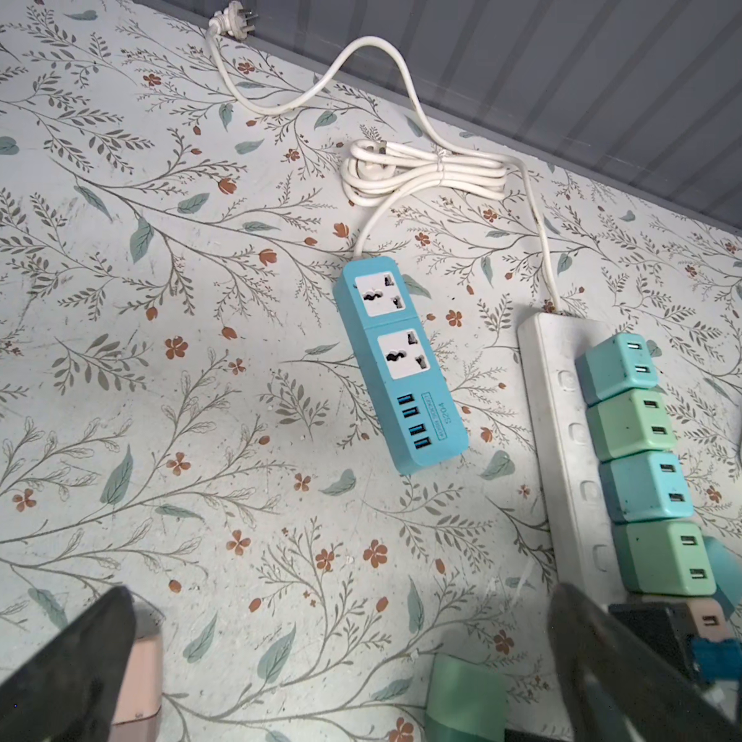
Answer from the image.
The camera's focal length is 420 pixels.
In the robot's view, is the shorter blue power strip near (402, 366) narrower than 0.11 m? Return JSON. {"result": true}
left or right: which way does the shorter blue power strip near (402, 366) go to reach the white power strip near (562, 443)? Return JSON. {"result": "right"}
